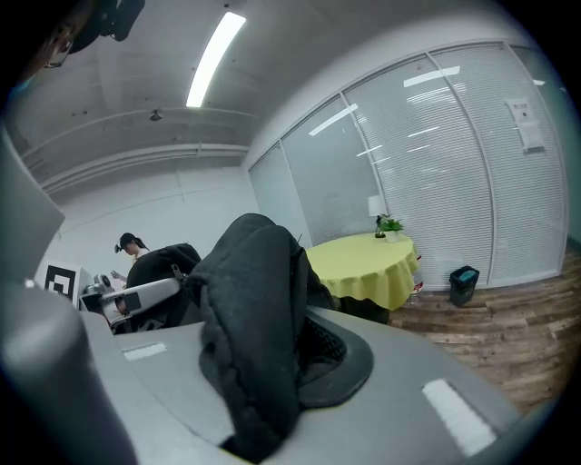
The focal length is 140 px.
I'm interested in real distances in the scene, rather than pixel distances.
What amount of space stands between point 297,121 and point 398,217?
182.4 cm

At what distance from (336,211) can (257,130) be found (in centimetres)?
218.9

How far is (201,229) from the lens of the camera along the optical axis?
2292 millimetres

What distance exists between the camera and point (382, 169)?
1.189 meters

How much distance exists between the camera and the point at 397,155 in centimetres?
105.0

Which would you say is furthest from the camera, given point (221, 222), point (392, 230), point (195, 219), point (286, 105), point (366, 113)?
point (221, 222)

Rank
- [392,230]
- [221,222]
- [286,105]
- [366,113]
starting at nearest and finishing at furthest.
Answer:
[392,230], [366,113], [286,105], [221,222]

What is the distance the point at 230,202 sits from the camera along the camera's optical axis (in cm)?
267.0

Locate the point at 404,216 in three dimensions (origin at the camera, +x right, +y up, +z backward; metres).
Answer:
(1.159, 0.167, -1.162)

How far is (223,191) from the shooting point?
2.623m

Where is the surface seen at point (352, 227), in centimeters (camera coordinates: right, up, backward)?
(76.0, 6.6, -159.9)

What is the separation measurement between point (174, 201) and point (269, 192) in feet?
5.864

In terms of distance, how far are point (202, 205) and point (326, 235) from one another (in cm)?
230.4

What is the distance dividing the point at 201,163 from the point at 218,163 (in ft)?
1.231

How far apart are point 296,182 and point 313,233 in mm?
830

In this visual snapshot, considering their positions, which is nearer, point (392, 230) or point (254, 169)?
point (392, 230)

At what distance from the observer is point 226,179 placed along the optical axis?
2.690 meters

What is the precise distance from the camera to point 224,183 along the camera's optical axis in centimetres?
265.2

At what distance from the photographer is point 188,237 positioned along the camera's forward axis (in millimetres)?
2128

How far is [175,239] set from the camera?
1988mm

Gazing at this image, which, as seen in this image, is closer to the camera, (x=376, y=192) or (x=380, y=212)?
(x=380, y=212)

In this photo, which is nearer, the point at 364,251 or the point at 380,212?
the point at 364,251

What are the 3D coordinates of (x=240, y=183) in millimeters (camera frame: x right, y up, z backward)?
(-1123, 1088, -2846)
